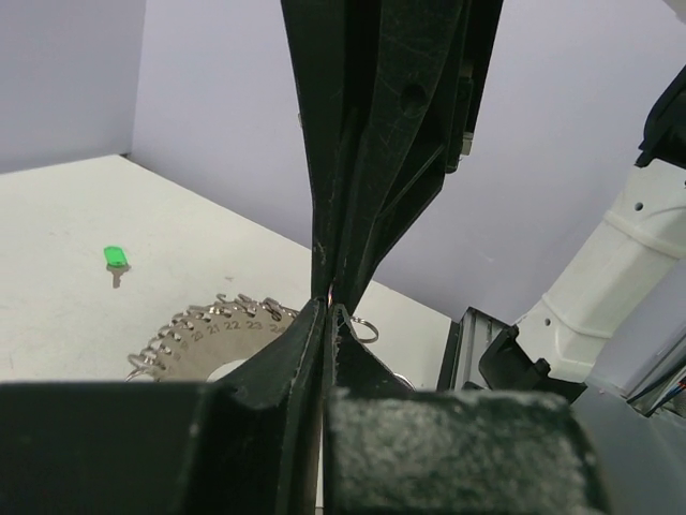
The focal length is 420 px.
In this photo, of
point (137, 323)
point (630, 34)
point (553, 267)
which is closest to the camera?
point (137, 323)

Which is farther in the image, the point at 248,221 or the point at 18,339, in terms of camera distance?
the point at 248,221

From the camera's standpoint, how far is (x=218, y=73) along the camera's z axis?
73.7 centimetres

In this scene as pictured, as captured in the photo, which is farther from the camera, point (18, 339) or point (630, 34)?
point (630, 34)

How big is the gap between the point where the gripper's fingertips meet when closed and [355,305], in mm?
13

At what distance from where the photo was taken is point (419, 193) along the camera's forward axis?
18.0 centimetres

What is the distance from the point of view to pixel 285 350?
0.319 ft

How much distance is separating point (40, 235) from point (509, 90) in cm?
66.7

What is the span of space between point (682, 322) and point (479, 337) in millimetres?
295

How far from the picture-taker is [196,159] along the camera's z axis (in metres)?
0.813

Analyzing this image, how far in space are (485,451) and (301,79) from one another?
0.129 meters

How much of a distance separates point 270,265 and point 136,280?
0.648ft

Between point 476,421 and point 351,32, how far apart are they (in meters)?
0.125

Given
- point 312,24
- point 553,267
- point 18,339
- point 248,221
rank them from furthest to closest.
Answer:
point 248,221, point 553,267, point 18,339, point 312,24

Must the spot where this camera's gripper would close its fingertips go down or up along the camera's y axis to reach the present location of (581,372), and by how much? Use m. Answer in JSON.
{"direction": "down", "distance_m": 0.082}

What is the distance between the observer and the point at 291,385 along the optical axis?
7.7cm

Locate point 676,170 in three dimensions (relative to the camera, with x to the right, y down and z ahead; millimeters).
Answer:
(252, -69, 312)

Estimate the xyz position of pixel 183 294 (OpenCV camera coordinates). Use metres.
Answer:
(-0.199, 0.041, 0.533)

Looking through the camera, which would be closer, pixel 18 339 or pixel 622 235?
pixel 622 235

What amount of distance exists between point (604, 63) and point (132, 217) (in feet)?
2.306

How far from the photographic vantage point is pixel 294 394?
0.237ft

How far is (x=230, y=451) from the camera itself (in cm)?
4.1

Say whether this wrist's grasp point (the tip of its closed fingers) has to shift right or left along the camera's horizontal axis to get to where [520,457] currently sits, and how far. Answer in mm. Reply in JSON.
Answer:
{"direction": "right", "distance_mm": 18}

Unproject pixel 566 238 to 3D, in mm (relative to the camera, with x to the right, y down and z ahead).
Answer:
(350, -37, 650)

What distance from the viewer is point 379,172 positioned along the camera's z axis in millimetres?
138

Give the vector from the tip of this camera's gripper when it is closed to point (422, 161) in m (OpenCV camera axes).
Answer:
(0.036, -0.055, 0.011)

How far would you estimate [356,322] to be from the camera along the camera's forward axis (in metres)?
0.604
